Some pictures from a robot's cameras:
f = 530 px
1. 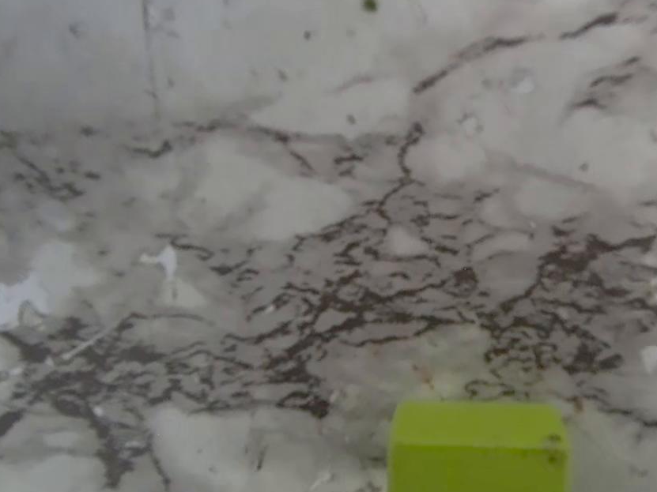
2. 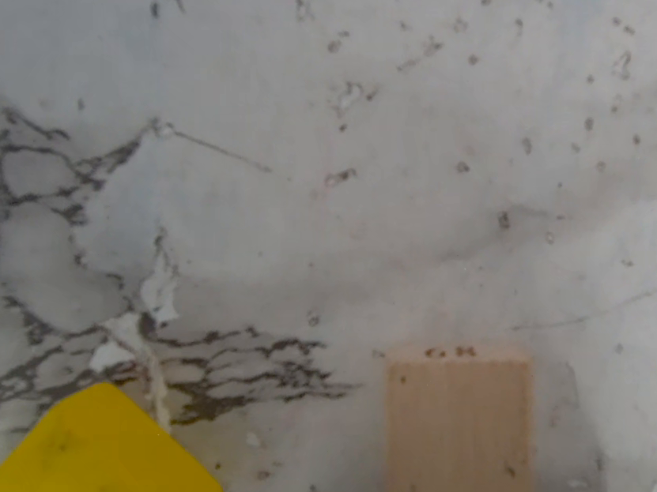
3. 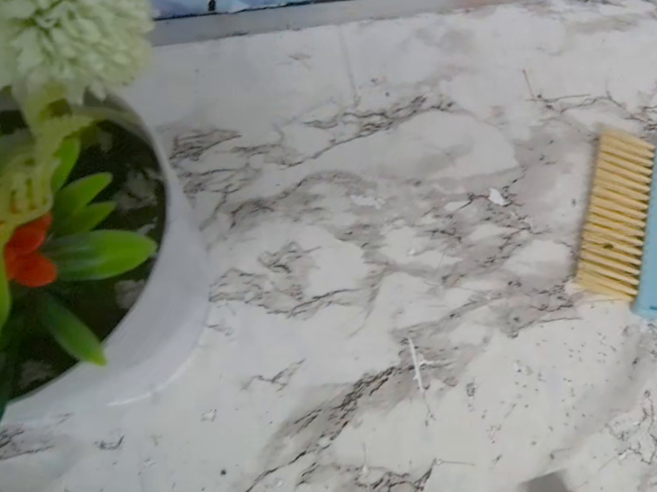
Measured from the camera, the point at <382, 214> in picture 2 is 102 mm away.
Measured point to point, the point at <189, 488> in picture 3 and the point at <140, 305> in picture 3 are 131 mm apart.
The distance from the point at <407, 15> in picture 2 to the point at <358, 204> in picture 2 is 35 mm.
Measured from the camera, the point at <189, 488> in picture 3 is 301 mm away.
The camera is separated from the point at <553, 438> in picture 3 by 289 mm.
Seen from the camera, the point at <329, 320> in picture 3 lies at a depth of 321 mm.
